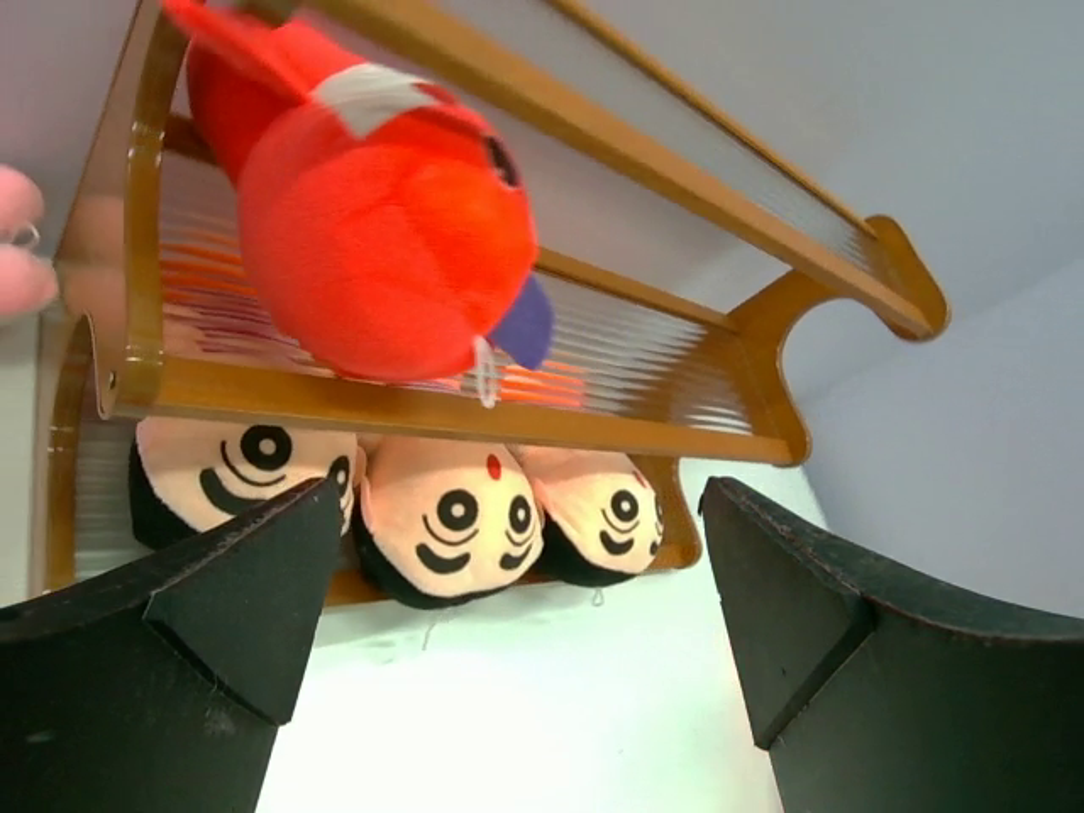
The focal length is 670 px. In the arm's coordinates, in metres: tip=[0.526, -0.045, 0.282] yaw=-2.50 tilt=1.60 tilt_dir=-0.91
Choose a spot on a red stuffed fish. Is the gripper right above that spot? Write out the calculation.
Red stuffed fish: pixel (385, 227)
Spot straight below the gripper: (173, 744)
Offset right in the image ≈ -0.037 m, ignoring height (the point only appears right of the landing spot because of the viewpoint)
Offset up in the image ≈ 0.101 m
Image right, in the arm's axes = (cos(yaw), sin(yaw)) = (cos(-2.50), sin(-2.50)) = (-0.801, -0.598)
Image up, in the arm's axes = (-sin(yaw), cos(yaw)) = (0.598, -0.801)
Move = offset right * image right + offset up * image up = -0.037 * (-0.801, -0.598) + 0.101 * (0.598, -0.801) = (0.090, -0.059) m
Target = tip + move = (0.526, -0.045) + (0.090, -0.059) = (0.616, -0.104) m
Distance to move = sqrt(0.090^2 + (-0.059)^2) = 0.108 m
Lined up (within 0.02 m)? 0.108 >= 0.02, so no
